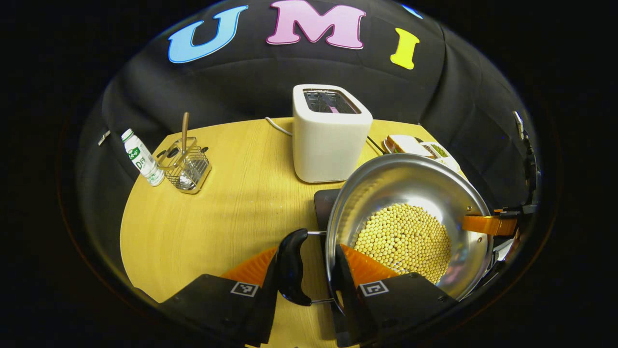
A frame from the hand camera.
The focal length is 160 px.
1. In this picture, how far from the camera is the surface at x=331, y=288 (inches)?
3.4 inches
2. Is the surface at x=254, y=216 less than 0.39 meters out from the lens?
yes
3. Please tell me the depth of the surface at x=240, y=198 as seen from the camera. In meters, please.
0.295 meters
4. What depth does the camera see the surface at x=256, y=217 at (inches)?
10.6 inches
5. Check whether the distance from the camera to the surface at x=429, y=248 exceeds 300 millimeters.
no
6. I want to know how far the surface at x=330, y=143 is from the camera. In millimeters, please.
236 millimeters
